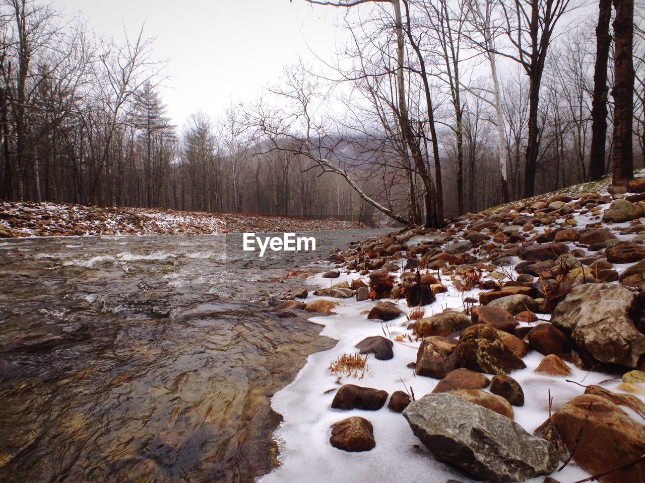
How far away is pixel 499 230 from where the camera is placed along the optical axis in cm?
524

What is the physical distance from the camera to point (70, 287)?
4414mm

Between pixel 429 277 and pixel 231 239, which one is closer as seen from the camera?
pixel 429 277

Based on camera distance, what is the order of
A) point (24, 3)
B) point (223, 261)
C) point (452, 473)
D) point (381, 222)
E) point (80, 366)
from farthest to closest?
point (381, 222) > point (24, 3) > point (223, 261) > point (80, 366) > point (452, 473)

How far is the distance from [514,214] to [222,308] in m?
6.35

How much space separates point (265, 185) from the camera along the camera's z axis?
163ft

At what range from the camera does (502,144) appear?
12992 millimetres

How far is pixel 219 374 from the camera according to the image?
2240 millimetres

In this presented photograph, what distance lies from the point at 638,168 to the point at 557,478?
10.2m

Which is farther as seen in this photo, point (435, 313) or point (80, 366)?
point (435, 313)

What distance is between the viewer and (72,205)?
44.7 feet

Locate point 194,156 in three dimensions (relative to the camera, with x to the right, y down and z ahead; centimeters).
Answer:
(-1551, -1033, 3484)

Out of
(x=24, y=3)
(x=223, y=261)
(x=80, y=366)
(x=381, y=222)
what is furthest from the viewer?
(x=381, y=222)

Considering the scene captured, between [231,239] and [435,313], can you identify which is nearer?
[435,313]

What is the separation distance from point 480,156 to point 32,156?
143 ft

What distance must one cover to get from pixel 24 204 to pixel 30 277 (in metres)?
10.3

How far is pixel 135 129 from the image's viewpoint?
2911 cm

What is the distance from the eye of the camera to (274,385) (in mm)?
2125

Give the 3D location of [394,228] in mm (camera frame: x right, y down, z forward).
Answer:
(8896, -1643, 35438)

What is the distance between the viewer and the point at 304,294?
14.2ft

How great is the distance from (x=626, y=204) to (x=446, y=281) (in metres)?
2.92

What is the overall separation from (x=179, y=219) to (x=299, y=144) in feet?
40.5

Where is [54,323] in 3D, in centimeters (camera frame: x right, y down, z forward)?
(-286, 88, 307)
